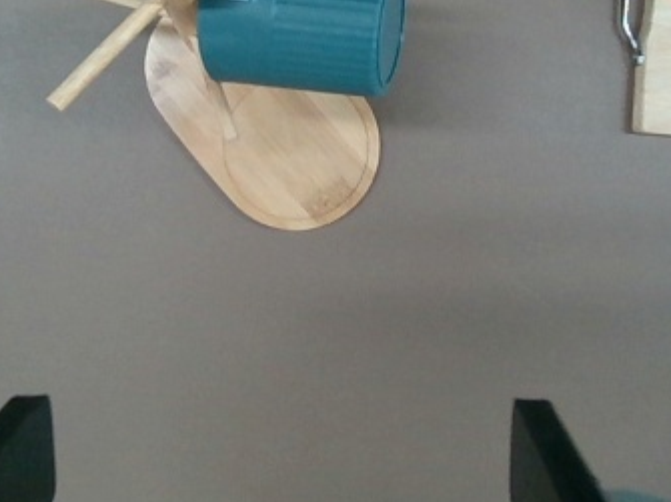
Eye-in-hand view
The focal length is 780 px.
axial distance tip to the cup	24.1 cm.
vertical aim offset for the cup, gripper frame	Up 11.0 cm.
